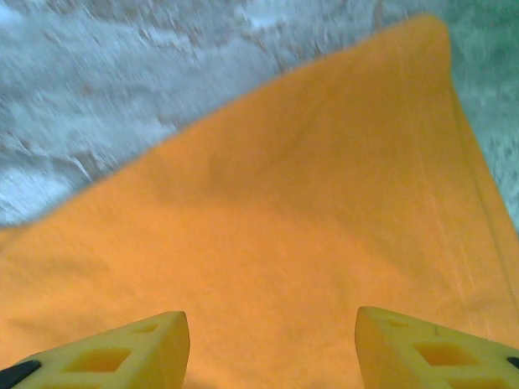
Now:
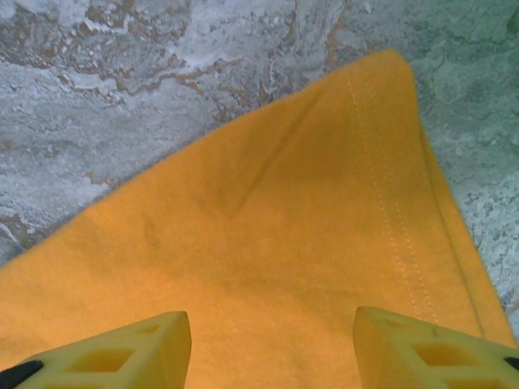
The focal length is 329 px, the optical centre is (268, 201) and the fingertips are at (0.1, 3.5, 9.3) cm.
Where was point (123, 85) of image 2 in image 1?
[196, 41]
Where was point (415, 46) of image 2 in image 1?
[448, 15]
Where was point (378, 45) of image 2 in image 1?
[417, 14]
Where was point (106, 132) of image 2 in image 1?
[177, 81]
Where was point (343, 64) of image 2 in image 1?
[387, 28]
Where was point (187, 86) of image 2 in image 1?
[252, 43]
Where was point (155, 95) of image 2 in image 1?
[223, 51]
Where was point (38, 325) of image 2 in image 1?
[105, 249]
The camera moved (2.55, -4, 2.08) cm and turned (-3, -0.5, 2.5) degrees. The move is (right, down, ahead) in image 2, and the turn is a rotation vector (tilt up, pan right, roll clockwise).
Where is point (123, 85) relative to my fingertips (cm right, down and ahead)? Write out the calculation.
Same point in image 1: (196, 41)
Lens distortion: small
Corrected for the turn = (196, 41) rotated by (3, 0.5, -2.5) degrees = (190, 23)
Shift in x = 190 - 123 = 67 px
Pixels from centre = 190 - 268 = -78 px
Depth = (focal length * move right - pixels from centre * move ahead) / shift = (329 * 2.55 - (-78) * 2.08) / 67 = (838.95 - (-162.24)) / 67 = 1001.19 / 67 = 14.9 cm
Right of the camera = (x - centre x) * depth / focal length = (123 - 268) * 14.9 / 329 = -6.6 cm
Down from the camera = (y - centre y) * depth / focal length = (85 - 201) * 14.9 / 329 = -5.3 cm
Offset = (right, down, depth) - fingertips = (-6.6, -5.3, 14.9) - (0.1, 3.5, 9.3) = (-6.7, -8.8, 5.6) cm
Would closing now pinch that exact spot? no
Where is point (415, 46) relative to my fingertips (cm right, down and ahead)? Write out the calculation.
Same point in image 1: (448, 15)
Lens distortion: small
Corrected for the turn = (448, 15) rotated by (3, 0.5, -2.5) degrees = (449, -18)
Shift in y = -18 - 46 = -64 px
Pixels from centre = -18 - 201 = -219 px
Depth = (focal length * move down - pixels from centre * move ahead) / shift = (329 * (-4) - (-219) * 2.08) / (-64) = (-1316 - (-455.52)) / (-64) = -860.48 / (-64) = 13.4 cm
Right of the camera ≈ 6.1 cm
Down from the camera ≈ -6.5 cm
Offset = (right, down, depth) - fingertips = (6.1, -6.5, 13.4) - (0.1, 3.5, 9.3) = (6.0, -10.0, 4.1) cm
Would closing now pinch that exact spot? no
